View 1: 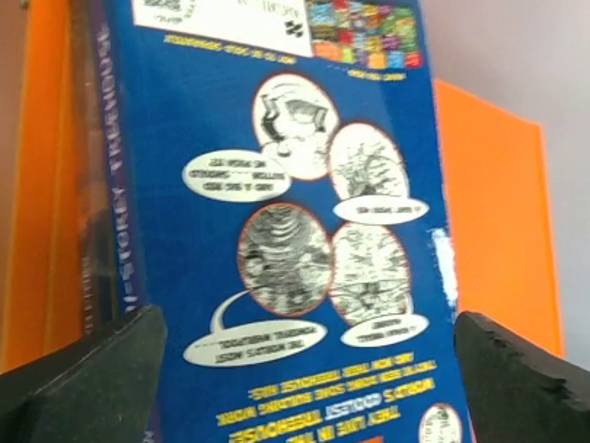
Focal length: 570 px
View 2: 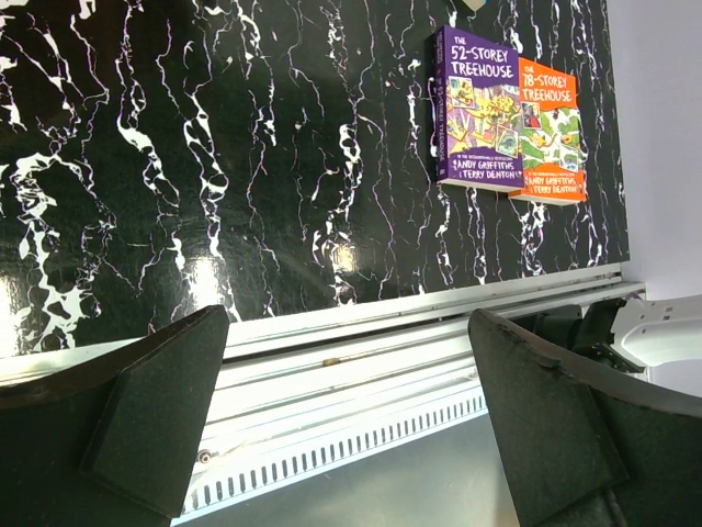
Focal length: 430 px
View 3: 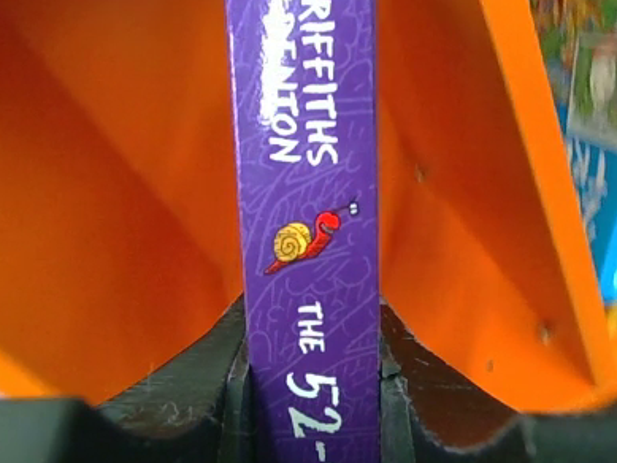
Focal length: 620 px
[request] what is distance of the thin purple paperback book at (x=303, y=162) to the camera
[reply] 8.7 cm
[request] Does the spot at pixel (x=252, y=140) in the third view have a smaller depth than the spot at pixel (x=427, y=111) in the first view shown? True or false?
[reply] true
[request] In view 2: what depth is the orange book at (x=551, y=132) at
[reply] 62.5 cm
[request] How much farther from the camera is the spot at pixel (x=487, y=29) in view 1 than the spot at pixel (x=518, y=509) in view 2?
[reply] 33.4 cm
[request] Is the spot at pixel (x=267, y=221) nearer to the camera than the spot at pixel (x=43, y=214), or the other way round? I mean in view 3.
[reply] the spot at pixel (x=267, y=221)
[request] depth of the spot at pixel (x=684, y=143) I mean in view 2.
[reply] 69.5 cm
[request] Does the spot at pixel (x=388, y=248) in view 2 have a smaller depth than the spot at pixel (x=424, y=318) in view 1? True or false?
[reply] false
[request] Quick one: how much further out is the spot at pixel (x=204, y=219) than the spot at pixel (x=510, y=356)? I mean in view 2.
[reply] 28.7 cm
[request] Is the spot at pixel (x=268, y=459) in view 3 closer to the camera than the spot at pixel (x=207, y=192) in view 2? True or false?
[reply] true
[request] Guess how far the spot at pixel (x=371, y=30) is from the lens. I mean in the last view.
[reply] 8.2 cm
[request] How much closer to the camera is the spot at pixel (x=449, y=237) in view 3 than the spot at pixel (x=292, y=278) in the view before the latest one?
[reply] 5.9 cm
